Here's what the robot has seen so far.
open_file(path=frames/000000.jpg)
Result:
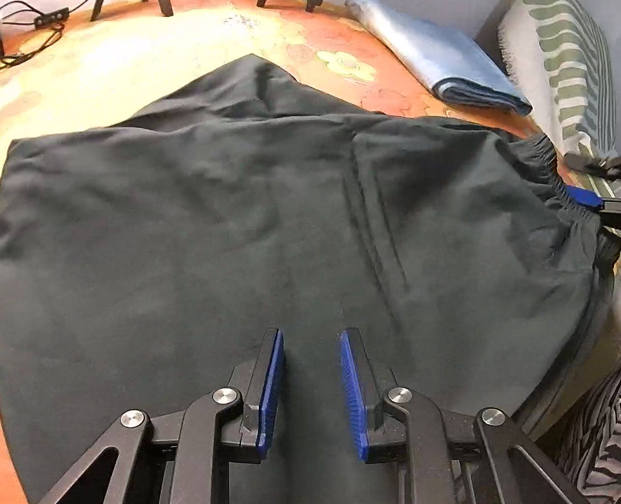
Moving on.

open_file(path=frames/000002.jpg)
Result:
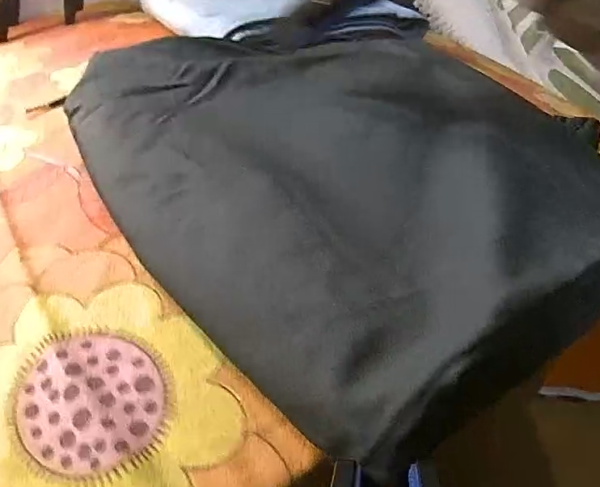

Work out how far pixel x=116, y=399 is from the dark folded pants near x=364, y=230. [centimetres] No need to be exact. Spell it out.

Ten centimetres

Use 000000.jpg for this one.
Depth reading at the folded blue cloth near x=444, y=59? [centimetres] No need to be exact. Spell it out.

Thirty-four centimetres

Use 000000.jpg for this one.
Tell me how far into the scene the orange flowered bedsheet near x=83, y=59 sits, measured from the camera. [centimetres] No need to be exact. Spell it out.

Twenty-one centimetres

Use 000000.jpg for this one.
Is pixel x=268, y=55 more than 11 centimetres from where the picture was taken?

Yes

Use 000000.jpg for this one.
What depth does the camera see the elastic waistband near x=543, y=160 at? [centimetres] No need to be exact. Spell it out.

Twenty-three centimetres

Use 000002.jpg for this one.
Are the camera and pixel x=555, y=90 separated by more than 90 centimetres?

No

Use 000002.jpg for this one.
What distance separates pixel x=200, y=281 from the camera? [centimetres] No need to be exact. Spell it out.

Seventeen centimetres

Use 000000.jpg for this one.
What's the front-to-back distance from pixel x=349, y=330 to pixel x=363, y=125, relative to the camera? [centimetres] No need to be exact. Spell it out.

Six centimetres

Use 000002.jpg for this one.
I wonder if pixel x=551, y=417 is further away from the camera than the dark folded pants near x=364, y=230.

Yes

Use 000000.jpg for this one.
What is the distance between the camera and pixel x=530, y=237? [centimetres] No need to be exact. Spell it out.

Nineteen centimetres

